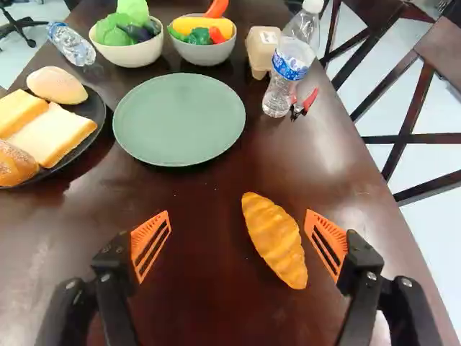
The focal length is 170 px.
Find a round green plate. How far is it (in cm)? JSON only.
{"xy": [179, 119], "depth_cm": 35.4}
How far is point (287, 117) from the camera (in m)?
0.386
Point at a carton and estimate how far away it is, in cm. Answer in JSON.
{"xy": [262, 50], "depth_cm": 39.0}
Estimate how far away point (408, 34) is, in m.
2.473
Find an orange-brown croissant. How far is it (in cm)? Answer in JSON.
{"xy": [275, 241], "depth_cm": 21.7}
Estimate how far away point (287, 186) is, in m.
0.305
